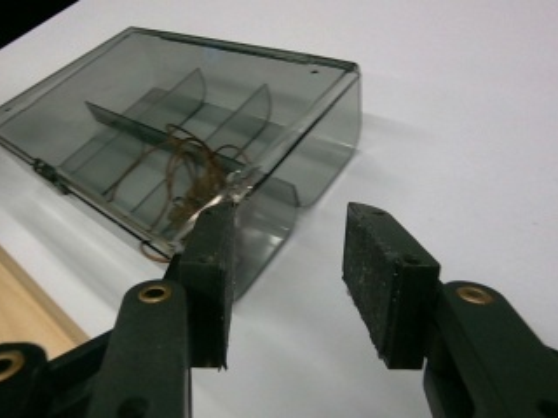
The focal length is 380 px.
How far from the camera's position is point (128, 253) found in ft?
0.650

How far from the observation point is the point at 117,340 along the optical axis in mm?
58

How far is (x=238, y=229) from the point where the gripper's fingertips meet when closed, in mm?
36

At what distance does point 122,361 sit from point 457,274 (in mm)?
142

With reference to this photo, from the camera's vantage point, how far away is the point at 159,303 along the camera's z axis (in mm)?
68

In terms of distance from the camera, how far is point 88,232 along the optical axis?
214mm

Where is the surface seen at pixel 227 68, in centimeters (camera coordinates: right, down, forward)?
(-3.2, -8.8, 23.5)

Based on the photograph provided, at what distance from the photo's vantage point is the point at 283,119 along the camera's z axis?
23.8 cm

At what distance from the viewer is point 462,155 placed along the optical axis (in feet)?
0.646

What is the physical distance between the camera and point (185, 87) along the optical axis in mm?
248

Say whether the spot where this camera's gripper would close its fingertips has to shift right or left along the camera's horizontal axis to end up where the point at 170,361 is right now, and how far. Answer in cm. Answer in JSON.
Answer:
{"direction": "left", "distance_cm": 1.8}

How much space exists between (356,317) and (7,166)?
0.278 metres

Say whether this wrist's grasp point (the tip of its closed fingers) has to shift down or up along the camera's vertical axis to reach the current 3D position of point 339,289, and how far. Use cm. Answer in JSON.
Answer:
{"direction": "down", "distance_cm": 2.6}

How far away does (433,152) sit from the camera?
20.2 cm

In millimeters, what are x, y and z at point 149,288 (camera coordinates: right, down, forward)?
(-25, 16, 72)

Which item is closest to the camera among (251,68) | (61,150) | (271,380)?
(271,380)

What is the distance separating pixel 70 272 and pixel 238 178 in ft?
0.386

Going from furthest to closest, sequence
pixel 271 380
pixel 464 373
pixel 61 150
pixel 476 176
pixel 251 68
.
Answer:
pixel 61 150
pixel 251 68
pixel 476 176
pixel 271 380
pixel 464 373

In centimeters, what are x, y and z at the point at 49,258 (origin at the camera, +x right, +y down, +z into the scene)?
(-13.0, 2.8, 20.6)

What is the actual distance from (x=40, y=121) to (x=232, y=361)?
7.84 inches

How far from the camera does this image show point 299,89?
8.31 inches

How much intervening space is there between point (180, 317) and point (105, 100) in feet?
0.825

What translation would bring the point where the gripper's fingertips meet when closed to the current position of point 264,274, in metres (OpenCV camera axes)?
(-0.009, 0.022, 0.062)

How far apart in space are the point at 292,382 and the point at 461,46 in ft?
0.776

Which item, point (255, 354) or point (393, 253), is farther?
point (255, 354)

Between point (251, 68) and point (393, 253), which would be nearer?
point (393, 253)

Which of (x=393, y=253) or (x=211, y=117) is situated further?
(x=211, y=117)
